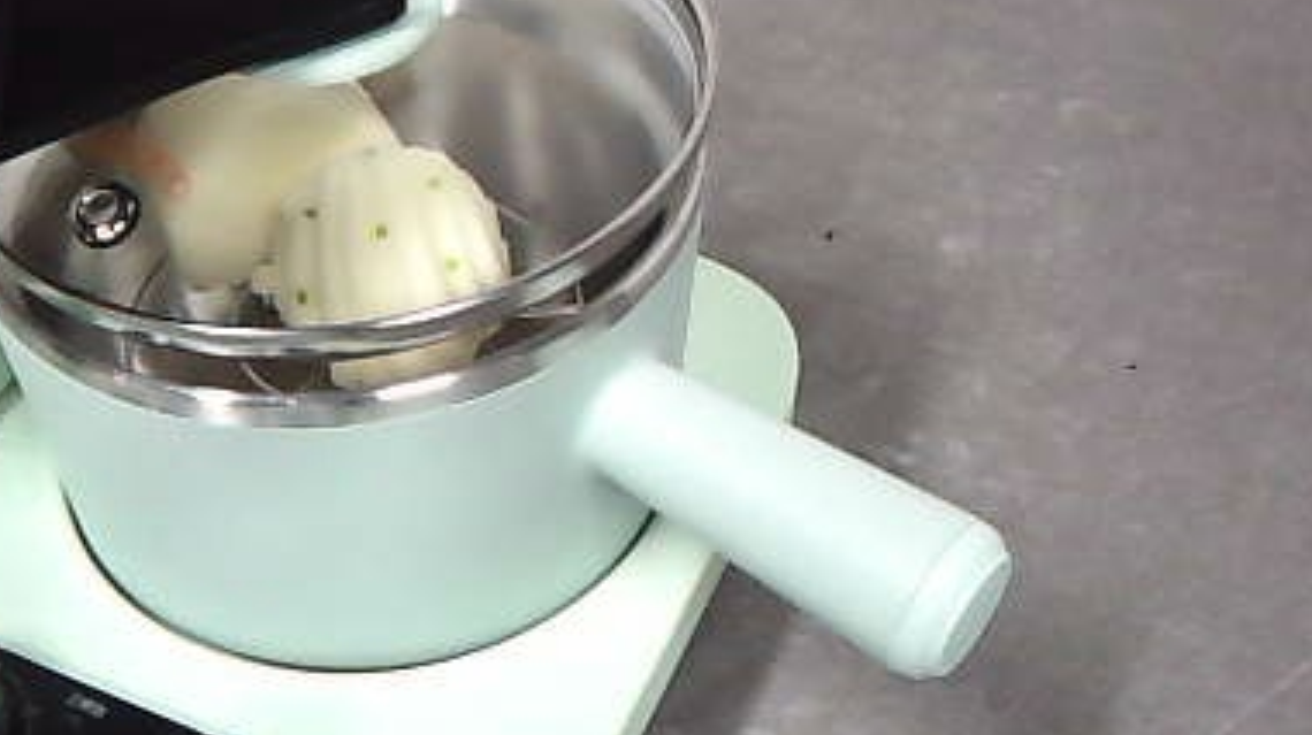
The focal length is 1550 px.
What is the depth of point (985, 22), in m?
0.58
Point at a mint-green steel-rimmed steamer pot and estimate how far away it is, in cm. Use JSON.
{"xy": [302, 519], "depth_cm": 30.7}
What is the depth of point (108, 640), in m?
0.35
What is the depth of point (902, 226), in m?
0.52
